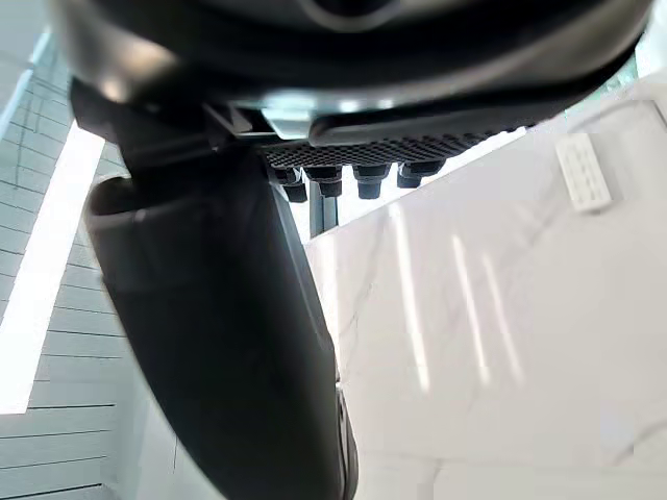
farther from camera: the surface at 239,57 or the surface at 311,406? Tell me briefly.
Looks like the surface at 311,406.
What's the camera depth reading for the surface at 306,482, in inches? Tell me briefly.
I'd estimate 2.7 inches.
In this picture, how far from the camera is the surface at 313,457, in inches? Tell me briefly.
Somewhere near 2.7 inches.
